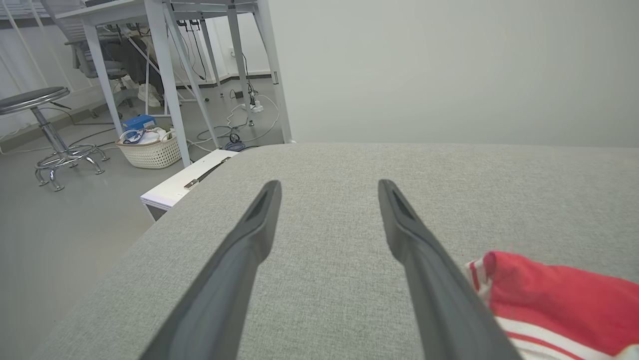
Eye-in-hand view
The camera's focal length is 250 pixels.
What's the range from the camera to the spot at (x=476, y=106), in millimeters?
Maybe 598 mm.
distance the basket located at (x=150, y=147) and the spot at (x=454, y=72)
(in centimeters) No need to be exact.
Just about 138 cm.
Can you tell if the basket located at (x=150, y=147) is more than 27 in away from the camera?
Yep.
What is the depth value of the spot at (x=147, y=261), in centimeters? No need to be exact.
About 28 cm from the camera.
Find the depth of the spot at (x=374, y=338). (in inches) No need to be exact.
It's 7 in away.
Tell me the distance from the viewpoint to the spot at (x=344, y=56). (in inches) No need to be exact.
Somewhere near 24 in.
